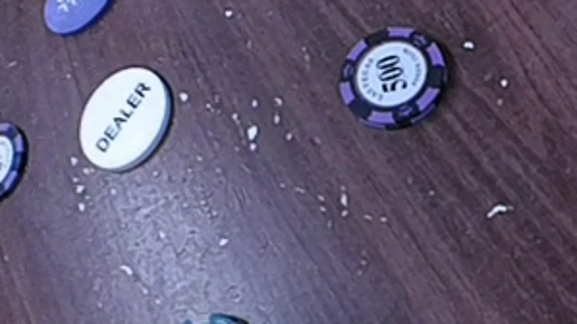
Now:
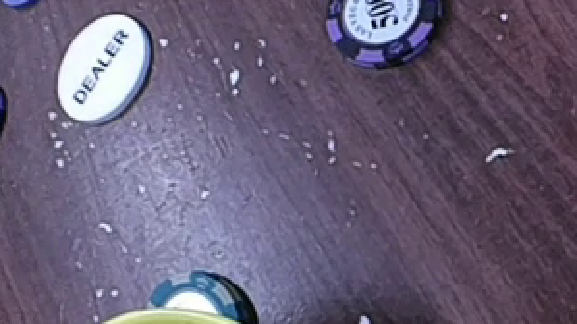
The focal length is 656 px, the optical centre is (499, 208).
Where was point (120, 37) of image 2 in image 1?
[142, 90]
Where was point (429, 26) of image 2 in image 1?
[435, 90]
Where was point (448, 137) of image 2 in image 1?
[453, 194]
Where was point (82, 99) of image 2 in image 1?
[104, 147]
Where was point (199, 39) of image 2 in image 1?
[218, 95]
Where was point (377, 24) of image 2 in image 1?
[387, 87]
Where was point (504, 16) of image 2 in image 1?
[504, 82]
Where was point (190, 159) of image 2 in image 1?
[209, 208]
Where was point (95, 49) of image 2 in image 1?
[117, 99]
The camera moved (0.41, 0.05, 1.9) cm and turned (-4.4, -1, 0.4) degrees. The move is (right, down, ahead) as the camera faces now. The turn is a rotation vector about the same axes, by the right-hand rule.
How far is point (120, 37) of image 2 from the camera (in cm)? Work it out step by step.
In image 1: (142, 90)
Lens distortion: too large to triangulate
Estimated depth ≈ 22.9 cm
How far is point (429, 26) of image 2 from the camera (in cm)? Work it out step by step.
In image 1: (435, 90)
Lens distortion: too large to triangulate
Estimated depth ≈ 21.2 cm
